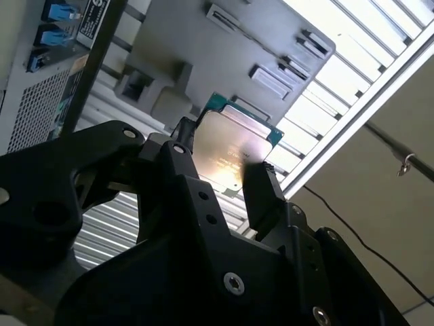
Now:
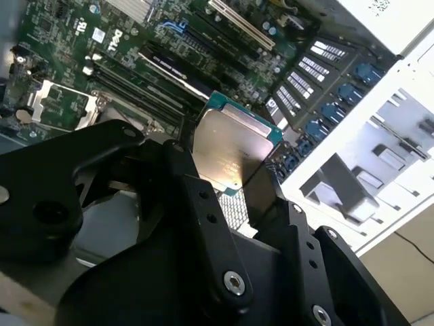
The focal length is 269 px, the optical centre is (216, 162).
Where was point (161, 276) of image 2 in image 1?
on the gripper
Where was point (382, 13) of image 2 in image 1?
out of view
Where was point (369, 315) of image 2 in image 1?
on the gripper
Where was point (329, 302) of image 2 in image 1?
on the gripper
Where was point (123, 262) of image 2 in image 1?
on the gripper
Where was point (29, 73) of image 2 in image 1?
out of view
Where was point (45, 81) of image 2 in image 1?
out of view
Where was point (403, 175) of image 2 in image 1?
[297, 110]
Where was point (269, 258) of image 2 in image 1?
on the gripper
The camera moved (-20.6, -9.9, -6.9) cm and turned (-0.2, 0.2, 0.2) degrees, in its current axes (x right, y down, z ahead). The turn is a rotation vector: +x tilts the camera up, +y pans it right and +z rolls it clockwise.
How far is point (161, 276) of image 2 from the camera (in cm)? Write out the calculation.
Match in image 1: it moves with the camera, so can't triangulate
Depth by eye ≈ 6.5 cm
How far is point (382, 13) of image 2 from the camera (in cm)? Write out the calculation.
Match in image 1: out of view, so can't triangulate
Depth by eye ≈ 17.3 cm
